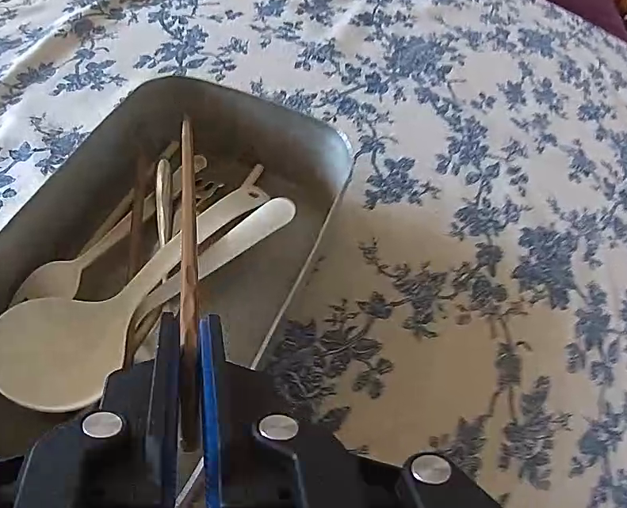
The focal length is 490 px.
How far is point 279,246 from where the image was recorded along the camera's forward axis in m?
0.262

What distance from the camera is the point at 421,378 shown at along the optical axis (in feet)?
0.772

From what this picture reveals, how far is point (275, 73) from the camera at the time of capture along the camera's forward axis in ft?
1.147

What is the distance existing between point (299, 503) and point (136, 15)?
0.417 meters

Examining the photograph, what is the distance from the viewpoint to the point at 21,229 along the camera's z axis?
18.7 cm

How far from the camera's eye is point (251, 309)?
0.784 feet

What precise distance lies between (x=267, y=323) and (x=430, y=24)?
13.96 inches

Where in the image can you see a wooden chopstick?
(189,223)

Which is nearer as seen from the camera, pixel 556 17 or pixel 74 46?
pixel 74 46

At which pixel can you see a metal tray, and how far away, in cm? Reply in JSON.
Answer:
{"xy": [319, 152], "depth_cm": 25.6}

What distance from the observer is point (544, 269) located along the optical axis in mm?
286

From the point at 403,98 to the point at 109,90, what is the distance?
8.57 inches

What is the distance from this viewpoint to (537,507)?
0.675 feet

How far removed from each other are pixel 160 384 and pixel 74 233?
0.552 ft

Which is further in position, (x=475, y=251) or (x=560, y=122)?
(x=560, y=122)

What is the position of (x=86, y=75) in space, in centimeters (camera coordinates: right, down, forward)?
(-16.6, -13.5, 31.9)

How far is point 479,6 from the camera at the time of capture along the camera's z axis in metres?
0.490

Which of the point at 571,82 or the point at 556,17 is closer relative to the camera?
the point at 571,82

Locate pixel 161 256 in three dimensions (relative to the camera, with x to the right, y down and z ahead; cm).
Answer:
(-6.8, 0.2, 21.2)
